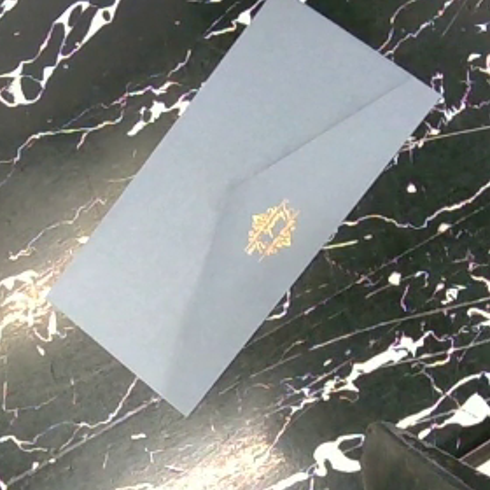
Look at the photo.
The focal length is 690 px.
How wide must the gripper open to fit around the envelope?
~0.109 m
Find the depth of the small gold emblem.
~0.376 m
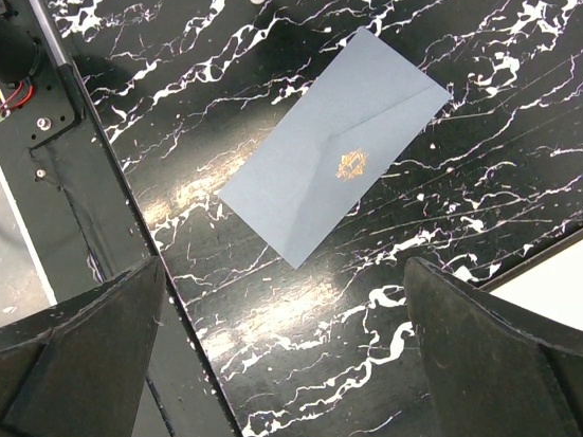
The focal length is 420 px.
Find the depth of the small gold emblem.
~0.395 m
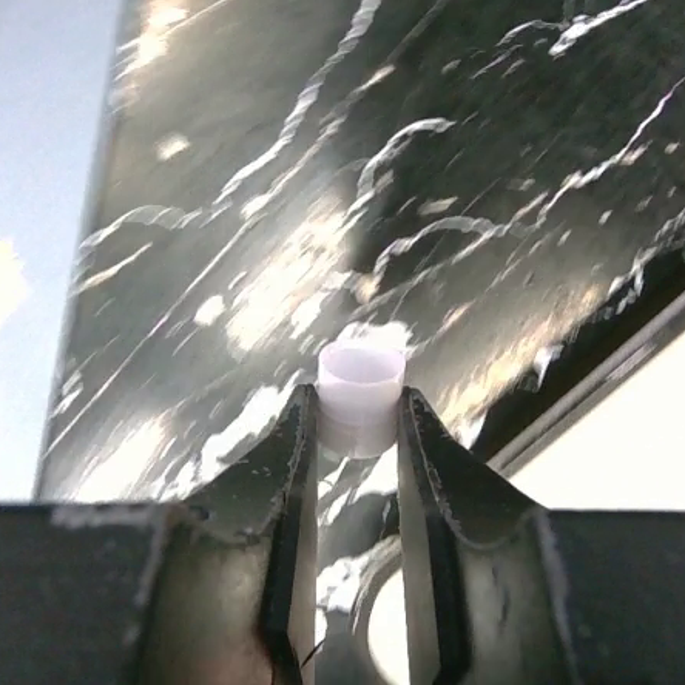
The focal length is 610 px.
Find the depth of the small translucent white cap.
~0.131 m
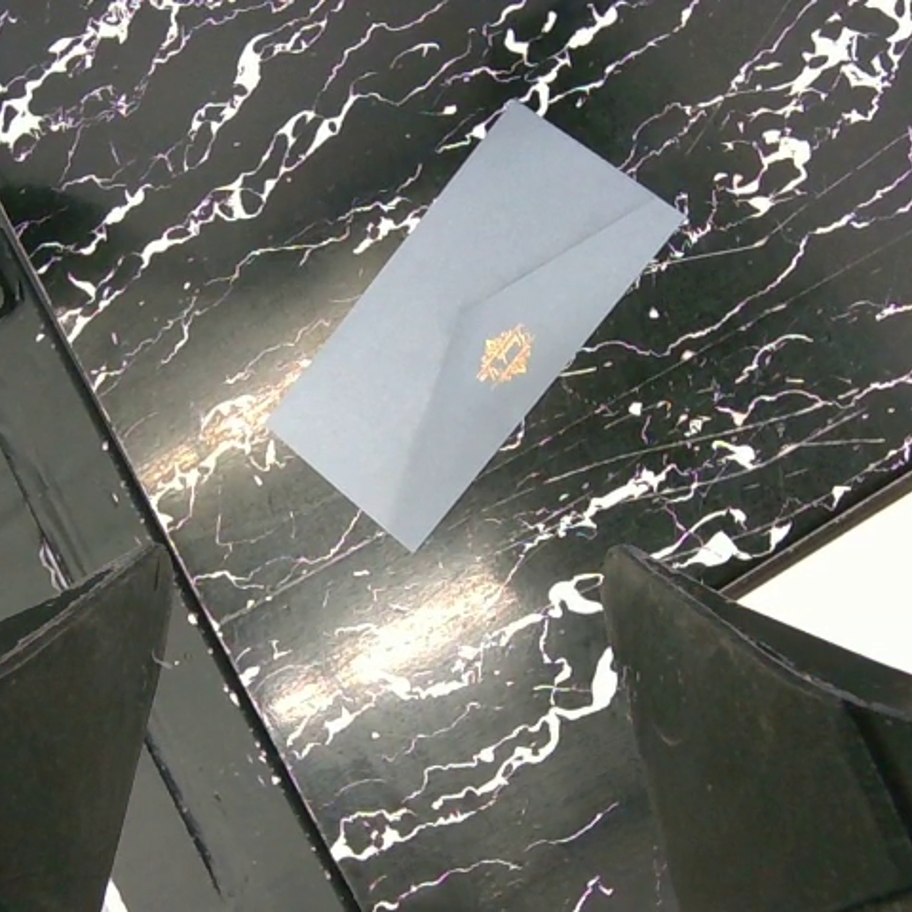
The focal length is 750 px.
Find the depth of the envelope.
~0.384 m
